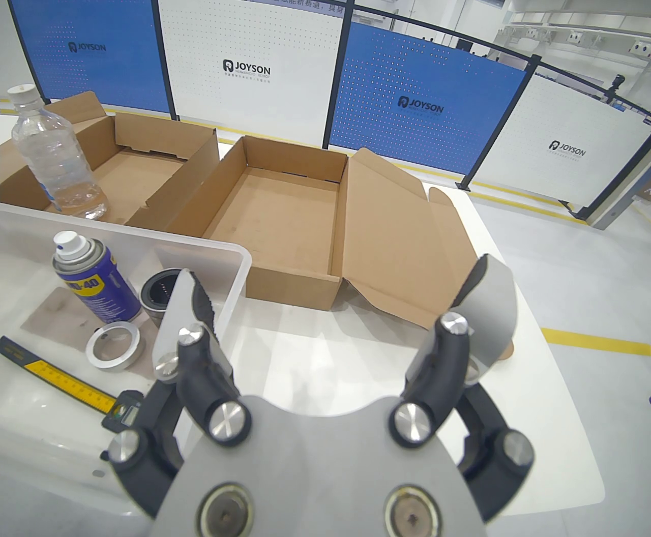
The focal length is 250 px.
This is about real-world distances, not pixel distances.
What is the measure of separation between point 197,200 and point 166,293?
0.160m

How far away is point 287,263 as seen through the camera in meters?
0.356

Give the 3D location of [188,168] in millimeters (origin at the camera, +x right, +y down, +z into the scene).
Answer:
(-223, -147, 388)

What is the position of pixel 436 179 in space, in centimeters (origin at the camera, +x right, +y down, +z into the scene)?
(110.7, -78.6, 238.3)

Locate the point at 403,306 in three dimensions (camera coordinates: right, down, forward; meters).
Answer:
(0.091, 0.055, 0.281)

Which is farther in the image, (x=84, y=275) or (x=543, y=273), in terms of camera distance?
(x=543, y=273)

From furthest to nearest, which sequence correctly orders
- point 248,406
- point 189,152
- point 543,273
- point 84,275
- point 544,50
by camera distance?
point 544,50
point 543,273
point 189,152
point 84,275
point 248,406

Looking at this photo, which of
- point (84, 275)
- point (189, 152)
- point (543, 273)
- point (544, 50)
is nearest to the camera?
point (84, 275)

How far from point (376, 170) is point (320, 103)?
6.561 ft

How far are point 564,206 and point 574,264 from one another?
1142 millimetres

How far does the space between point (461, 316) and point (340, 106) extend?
7.989 feet

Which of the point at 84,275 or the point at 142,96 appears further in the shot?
the point at 142,96

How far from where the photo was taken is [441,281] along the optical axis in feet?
1.186

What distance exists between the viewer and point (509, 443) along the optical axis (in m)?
0.061

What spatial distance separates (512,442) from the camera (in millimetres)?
61

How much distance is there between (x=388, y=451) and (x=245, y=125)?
8.910 feet

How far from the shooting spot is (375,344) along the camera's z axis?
0.298 meters

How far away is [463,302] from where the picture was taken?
0.268 ft

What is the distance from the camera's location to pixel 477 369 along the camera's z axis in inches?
3.11

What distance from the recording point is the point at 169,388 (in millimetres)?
75

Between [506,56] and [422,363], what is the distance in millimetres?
2748

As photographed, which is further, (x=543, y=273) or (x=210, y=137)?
(x=543, y=273)

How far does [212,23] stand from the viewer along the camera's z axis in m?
1.736
